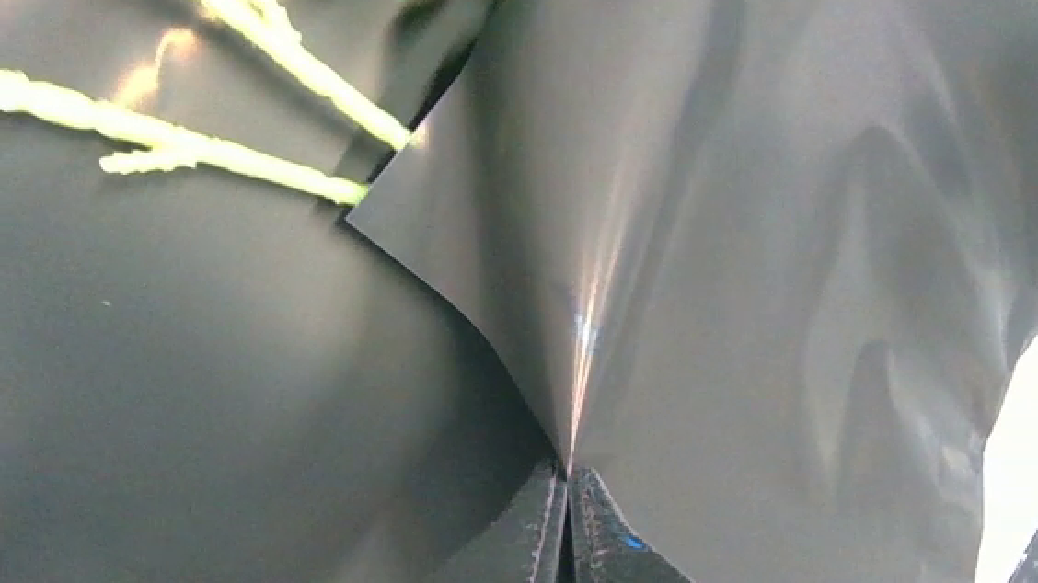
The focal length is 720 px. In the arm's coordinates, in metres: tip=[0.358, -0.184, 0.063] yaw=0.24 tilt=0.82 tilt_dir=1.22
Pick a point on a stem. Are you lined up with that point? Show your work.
Stem: at (63, 107)
Going straight down, the gripper lands at: (488, 431)
Gap right in the image ~ -0.081 m
Gap up in the image ~ 0.070 m
Image right, in the arm's axes = (cos(yaw), sin(yaw)) = (cos(0.24), sin(0.24)) = (0.971, 0.238)
Image up, in the arm's axes = (-sin(yaw), cos(yaw)) = (-0.238, 0.971)
Move = gap right * image right + gap up * image up = -0.081 * (0.971, 0.238) + 0.070 * (-0.238, 0.971) = (-0.095, 0.049) m
New position = tip + move = (0.358, -0.184) + (-0.095, 0.049) = (0.263, -0.135) m
Length of the move = sqrt((-0.095)**2 + 0.049**2) = 0.107 m
Lined up (within 0.02 m)? 0.107 >= 0.02, so no
